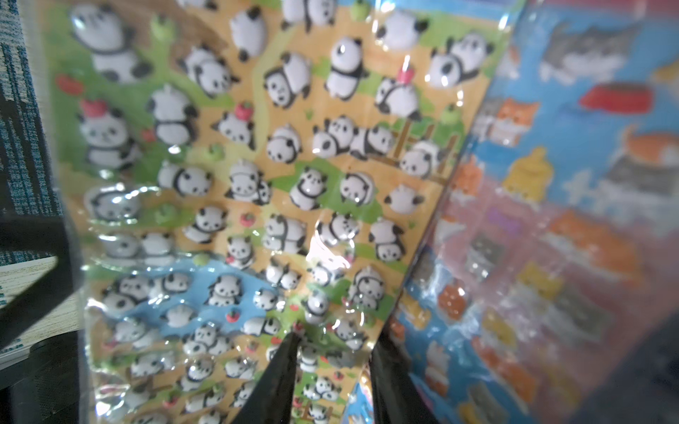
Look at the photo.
(1) how far is the panda sheet at 257,165 off the gripper centerline, left or right? Answer in cm.
Solution: Left: 2.3 centimeters.
(2) What distance is the panda sheet at 257,165 from the camera at? Answer in cm.
Solution: About 7.0 centimeters.
(3) How much higher or lower than the tool line is the panda sheet at 257,165, as seen by the wrist camera? Answer in cm.
Solution: Up: 6.8 centimeters.
